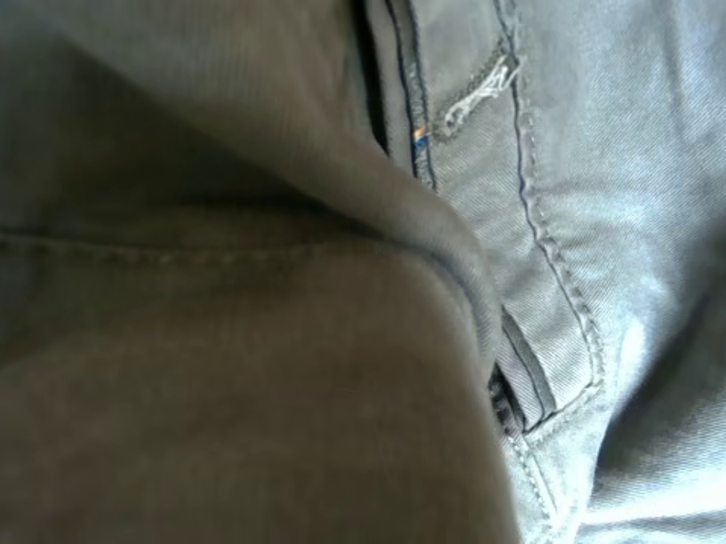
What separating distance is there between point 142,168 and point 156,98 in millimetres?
13

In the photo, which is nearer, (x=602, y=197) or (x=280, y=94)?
(x=280, y=94)

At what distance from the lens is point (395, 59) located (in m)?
0.090

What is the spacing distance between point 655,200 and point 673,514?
9.4 cm

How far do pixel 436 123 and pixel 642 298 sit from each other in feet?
0.212

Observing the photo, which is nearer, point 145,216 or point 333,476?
point 333,476

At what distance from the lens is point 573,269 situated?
0.354ft

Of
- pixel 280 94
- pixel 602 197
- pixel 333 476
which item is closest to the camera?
pixel 333 476

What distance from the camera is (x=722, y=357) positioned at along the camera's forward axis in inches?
4.56

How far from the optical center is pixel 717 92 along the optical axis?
0.334ft

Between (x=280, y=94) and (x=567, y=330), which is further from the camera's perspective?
(x=567, y=330)

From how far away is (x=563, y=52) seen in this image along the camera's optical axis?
0.097 m

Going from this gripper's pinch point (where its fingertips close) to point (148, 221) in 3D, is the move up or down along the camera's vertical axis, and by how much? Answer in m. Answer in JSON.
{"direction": "up", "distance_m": 0.044}

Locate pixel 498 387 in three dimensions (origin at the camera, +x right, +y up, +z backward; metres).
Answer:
(0.032, -0.027, -0.115)

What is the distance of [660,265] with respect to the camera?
0.365ft

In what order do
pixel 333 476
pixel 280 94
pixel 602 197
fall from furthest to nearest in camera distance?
1. pixel 602 197
2. pixel 280 94
3. pixel 333 476

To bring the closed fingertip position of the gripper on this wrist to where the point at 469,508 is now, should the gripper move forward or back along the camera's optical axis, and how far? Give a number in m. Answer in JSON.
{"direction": "back", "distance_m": 0.035}

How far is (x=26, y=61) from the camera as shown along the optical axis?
0.085 m

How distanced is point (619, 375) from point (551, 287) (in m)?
0.030

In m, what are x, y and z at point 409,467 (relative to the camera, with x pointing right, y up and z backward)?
(0.006, -0.025, -0.064)

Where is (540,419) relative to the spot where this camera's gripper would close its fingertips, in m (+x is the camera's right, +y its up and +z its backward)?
(0.042, -0.002, -0.022)

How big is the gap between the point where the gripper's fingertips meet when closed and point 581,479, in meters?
0.068

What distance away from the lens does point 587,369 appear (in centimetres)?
11.3

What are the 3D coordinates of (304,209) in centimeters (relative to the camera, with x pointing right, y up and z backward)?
(-1.1, 1.2, -9.6)

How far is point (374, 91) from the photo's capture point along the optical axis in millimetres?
92

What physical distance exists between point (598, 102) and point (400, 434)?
0.080m
